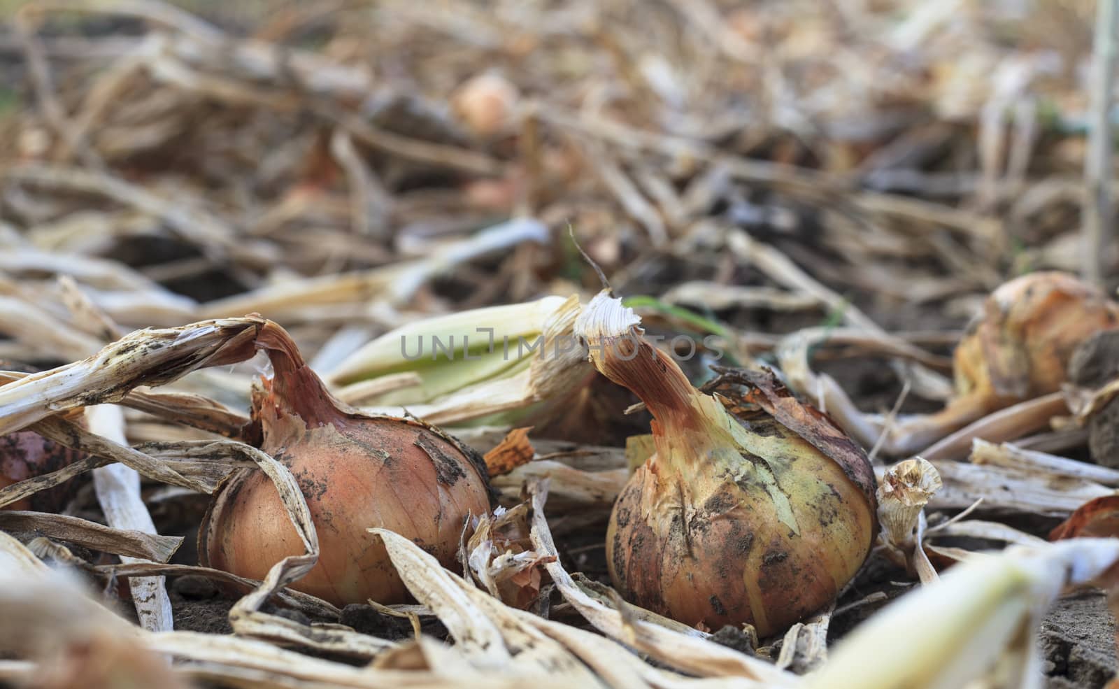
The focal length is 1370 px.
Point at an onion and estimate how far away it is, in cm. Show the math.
Pixel: (730, 494)
Endpoints: (582, 313), (820, 605)
Size in the image = sqrt((820 - 582)^2 + (605 - 313)^2) = 377 px
True size ≈ 10.0 cm
Distance from the camera = focal length * true size / size in the image = 1370 * 10.0 / 377 = 36.3 cm
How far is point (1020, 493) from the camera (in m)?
0.43
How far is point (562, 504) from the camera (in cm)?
44.5
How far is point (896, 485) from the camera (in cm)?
37.4
